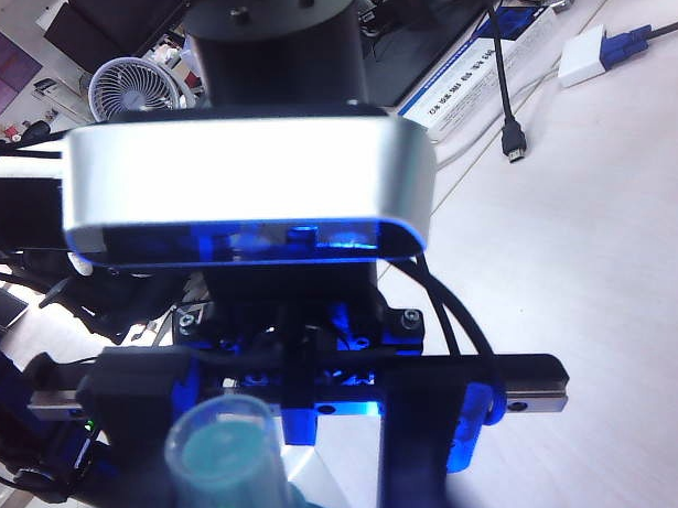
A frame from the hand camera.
**Range to pixel <12, 379>, in inches? Answer in JSON.**
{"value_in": 17.2}

**How far from the camera would you say pixel <606, 299> is, in inches? Answer in JSON.**
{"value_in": 12.7}

**please estimate depth for pixel <477, 202>
I need it in inches. Answer in JSON.**
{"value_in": 18.3}

**Tell me how far into the scene pixel <237, 187> sits, measured from the camera. I need it in inches. Answer in JSON.**
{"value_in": 3.7}

**Which of these is closer to the viewer: pixel <315, 198> or pixel <612, 140>? Answer in JSON.**
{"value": "pixel <315, 198>"}

**how far pixel <477, 202> from pixel <612, 140>
I need it in inches. Answer in JSON.**
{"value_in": 4.7}

**Compute the depth of pixel <315, 190> in camera coordinates. I need it in inches. Answer in JSON.**
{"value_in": 3.7}

**Please give distance of pixel <606, 299> from pixel <237, 187>. I need it in inches. Answer in JSON.**
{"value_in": 11.8}

